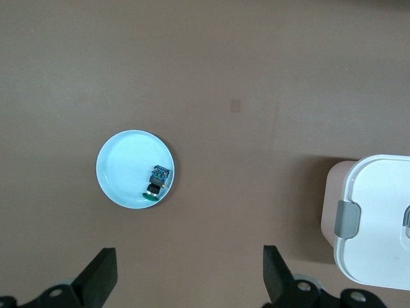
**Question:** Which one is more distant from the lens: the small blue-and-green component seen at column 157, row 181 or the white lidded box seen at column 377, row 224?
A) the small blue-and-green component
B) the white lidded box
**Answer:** A

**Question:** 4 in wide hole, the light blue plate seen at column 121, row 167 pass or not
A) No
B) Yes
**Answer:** A

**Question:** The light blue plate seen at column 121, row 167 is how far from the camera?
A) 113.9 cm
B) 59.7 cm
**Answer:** B

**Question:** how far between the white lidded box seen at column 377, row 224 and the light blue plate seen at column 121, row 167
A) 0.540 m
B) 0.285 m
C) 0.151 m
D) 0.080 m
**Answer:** A

